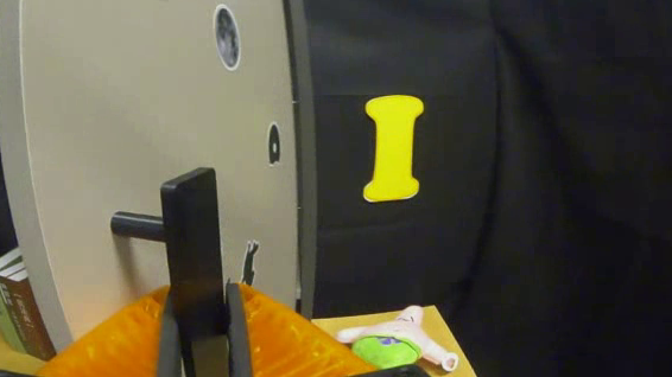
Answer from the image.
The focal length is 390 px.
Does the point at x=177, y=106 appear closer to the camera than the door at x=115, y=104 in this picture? No
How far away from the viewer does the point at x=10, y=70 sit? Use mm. Maybe 73 mm.
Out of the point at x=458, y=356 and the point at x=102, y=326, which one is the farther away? The point at x=458, y=356 is further.
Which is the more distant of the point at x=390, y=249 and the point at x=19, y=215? The point at x=390, y=249 is further away.
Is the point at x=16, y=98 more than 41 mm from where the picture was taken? Yes
